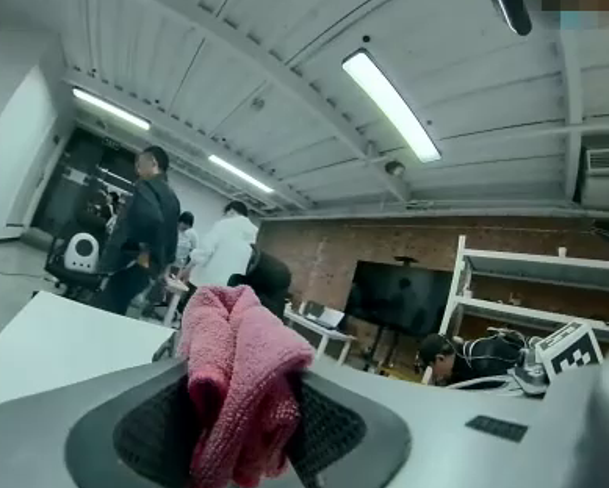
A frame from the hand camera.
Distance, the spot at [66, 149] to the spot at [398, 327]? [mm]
6127 millimetres.
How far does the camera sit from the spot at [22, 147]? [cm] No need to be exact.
156 centimetres.
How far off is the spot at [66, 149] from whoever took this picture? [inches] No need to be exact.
112 inches.
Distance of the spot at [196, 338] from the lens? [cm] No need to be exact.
9 centimetres.
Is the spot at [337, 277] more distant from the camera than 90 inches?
Yes.
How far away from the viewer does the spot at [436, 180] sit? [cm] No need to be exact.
297 centimetres.
